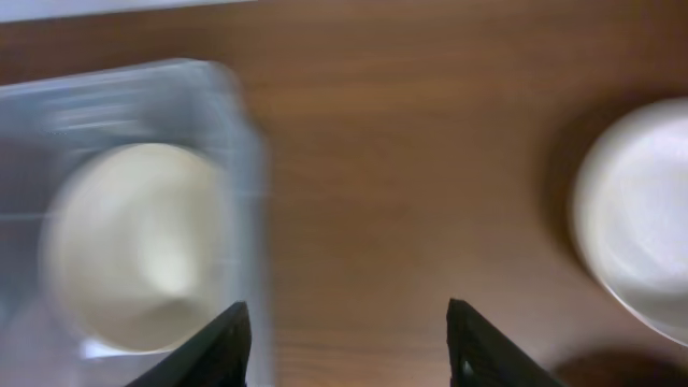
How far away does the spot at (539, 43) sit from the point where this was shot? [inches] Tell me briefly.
14.6 inches or so.
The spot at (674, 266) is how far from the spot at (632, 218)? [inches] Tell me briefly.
approx 2.2 inches
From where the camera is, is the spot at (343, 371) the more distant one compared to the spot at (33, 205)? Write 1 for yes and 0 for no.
0
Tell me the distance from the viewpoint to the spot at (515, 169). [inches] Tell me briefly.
Estimated at 14.2 inches.
